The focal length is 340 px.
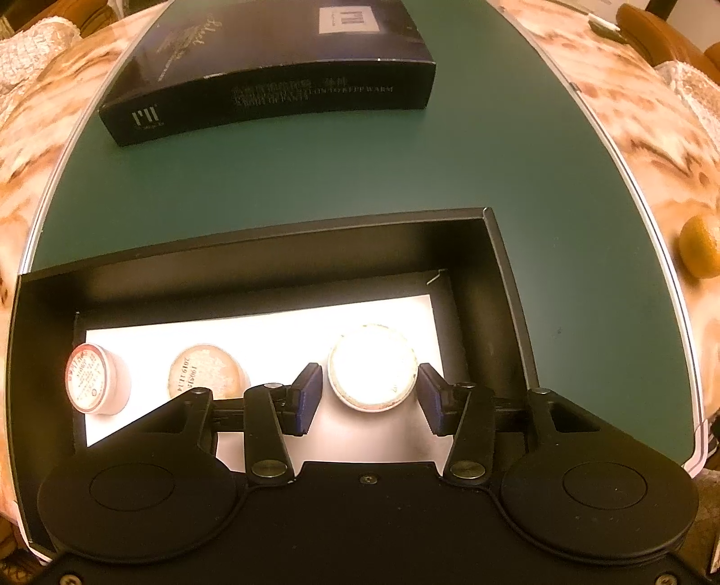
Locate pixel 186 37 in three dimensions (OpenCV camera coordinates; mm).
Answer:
(-171, -239, 216)

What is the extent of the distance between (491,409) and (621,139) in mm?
408

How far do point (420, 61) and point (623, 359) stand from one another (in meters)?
0.262

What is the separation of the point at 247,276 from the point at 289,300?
0.028m

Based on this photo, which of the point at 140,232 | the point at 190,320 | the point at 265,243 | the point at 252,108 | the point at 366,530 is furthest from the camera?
the point at 252,108

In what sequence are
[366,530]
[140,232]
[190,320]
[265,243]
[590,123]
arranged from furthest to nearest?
[590,123] → [140,232] → [190,320] → [265,243] → [366,530]

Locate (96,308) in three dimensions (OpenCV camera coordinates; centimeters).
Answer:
(-17.5, 1.2, 16.5)

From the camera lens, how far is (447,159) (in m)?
0.232

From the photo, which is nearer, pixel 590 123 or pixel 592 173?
pixel 592 173

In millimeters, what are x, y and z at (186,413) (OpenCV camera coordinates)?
(-49, 33, 77)

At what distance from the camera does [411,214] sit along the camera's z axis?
0.141 metres

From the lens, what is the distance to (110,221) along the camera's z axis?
199 mm

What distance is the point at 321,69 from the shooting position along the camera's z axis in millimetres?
204

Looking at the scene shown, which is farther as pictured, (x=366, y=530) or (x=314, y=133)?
(x=314, y=133)

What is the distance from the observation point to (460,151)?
0.236m

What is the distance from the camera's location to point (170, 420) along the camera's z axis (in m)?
0.074

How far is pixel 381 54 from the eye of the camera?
8.05 inches

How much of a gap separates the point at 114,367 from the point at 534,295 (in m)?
0.256

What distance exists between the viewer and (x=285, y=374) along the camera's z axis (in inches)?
6.70

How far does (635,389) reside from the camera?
0.584ft

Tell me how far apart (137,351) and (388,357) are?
0.148 meters

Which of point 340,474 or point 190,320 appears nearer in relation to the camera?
point 340,474

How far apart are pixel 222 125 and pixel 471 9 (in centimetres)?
41.6
